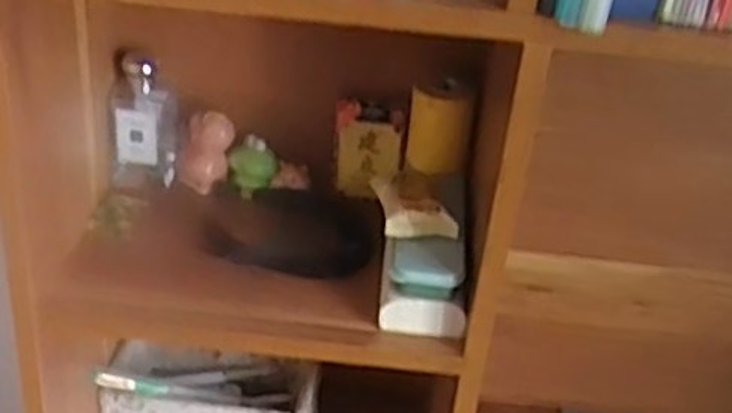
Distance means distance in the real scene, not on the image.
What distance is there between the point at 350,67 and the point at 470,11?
234mm

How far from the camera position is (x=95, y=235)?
69.8 centimetres

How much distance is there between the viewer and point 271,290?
674 mm

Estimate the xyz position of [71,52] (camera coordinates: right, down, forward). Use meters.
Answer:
(-0.210, -0.110, 0.654)

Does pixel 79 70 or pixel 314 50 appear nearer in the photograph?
pixel 79 70

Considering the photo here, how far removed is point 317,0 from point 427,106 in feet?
0.609

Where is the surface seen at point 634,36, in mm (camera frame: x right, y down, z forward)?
(154, -97, 518)

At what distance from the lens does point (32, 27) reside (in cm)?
57.4

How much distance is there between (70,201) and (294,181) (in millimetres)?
193

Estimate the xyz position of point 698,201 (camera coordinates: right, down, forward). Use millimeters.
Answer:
(296, -5, 805)

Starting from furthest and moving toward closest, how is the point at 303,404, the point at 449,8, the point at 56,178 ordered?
the point at 303,404 → the point at 56,178 → the point at 449,8

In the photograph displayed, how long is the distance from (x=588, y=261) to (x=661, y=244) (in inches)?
2.70

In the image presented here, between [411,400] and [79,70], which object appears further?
[411,400]

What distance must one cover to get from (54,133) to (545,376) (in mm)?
523

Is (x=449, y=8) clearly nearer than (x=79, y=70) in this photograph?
Yes

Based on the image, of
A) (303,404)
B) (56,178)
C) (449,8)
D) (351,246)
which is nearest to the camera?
(449,8)

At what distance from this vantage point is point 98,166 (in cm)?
74.8

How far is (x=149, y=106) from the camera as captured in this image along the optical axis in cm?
76.5

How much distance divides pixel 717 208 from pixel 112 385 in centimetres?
55.2

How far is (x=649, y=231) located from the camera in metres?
0.827

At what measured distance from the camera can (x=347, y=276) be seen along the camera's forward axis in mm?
699

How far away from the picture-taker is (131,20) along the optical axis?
0.766m

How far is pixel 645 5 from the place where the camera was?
51.0cm
